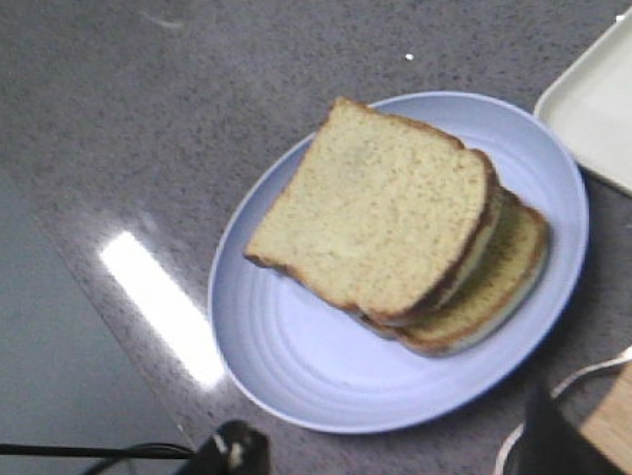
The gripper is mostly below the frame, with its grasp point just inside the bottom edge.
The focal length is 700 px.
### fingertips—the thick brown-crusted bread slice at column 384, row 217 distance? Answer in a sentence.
Right now, the thick brown-crusted bread slice at column 384, row 217 is 26.2cm from the gripper tips.

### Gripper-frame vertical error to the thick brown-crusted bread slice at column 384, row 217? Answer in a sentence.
For the arm to point straight at the thick brown-crusted bread slice at column 384, row 217, its up/down shift in the gripper frame is 3.2cm down.

